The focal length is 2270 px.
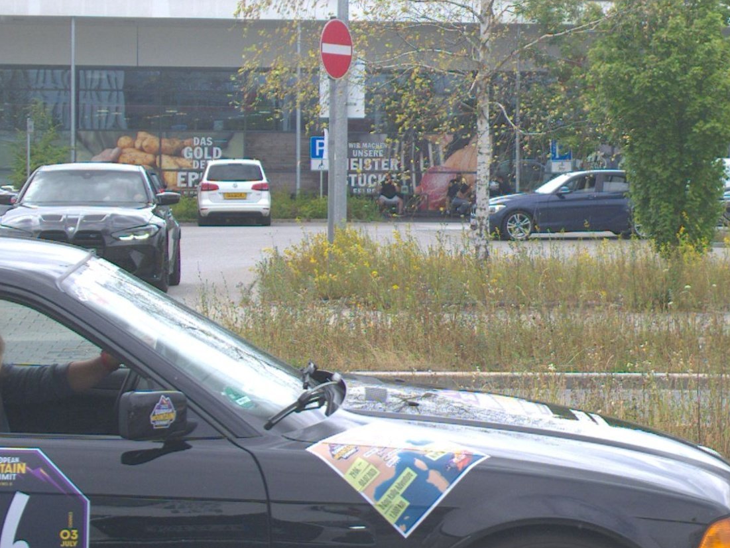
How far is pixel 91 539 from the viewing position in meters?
5.64

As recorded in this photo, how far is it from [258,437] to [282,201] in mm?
51943

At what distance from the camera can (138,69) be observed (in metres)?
68.9

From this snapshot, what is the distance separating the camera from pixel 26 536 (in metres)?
5.78

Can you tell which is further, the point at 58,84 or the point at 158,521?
the point at 58,84

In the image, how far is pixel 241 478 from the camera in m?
5.76

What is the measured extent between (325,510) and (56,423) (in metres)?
0.72

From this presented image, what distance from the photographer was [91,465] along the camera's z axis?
5779 mm

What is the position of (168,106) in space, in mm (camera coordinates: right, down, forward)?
(-5974, -5043, 69038)

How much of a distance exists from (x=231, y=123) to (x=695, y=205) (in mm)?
40768

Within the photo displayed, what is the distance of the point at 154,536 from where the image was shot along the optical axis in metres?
5.65

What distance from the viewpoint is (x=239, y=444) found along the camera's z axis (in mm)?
5933

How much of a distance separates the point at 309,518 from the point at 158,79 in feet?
210

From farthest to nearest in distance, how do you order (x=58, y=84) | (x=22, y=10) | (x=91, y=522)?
(x=58, y=84)
(x=22, y=10)
(x=91, y=522)

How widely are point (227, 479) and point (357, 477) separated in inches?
13.7

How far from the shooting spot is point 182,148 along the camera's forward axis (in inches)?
2722

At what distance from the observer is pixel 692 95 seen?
28.6 meters

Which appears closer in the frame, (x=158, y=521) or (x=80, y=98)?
(x=158, y=521)

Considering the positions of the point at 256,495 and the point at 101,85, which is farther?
the point at 101,85

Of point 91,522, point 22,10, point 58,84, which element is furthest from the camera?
point 58,84

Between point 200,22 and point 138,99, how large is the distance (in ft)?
11.6

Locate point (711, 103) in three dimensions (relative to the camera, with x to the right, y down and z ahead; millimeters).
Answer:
(4393, -2143, 28634)

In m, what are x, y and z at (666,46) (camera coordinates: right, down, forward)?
(3.94, -2.95, 29.51)
